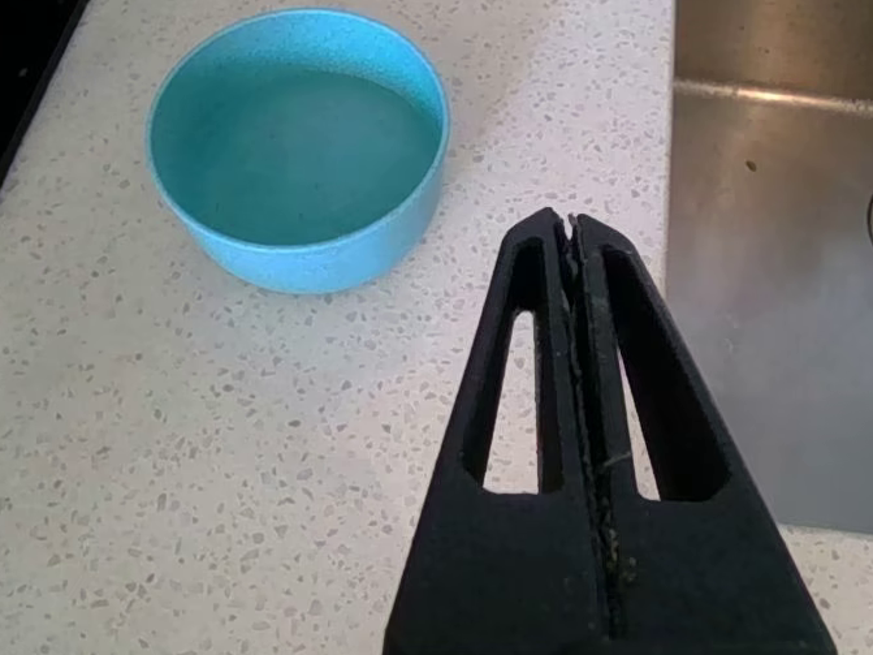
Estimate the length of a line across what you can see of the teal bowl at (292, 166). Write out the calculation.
Real size ≈ 12.4 cm
Endpoints: (275, 290), (315, 9)
Apparent size = √((315 − 275)² + (290 − 9)²) = 284 px
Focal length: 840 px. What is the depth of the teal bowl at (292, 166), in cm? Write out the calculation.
Depth = focal length × real size / apparent size = 840 × 12.4 / 284 = 36.7 cm
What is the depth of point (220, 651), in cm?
29.9
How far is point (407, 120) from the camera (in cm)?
38.1
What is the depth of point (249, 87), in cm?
37.7
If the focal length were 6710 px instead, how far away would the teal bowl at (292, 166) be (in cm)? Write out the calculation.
Depth = focal length × real size / apparent size = 6710 × 12.4 / 284 = 293.0 cm
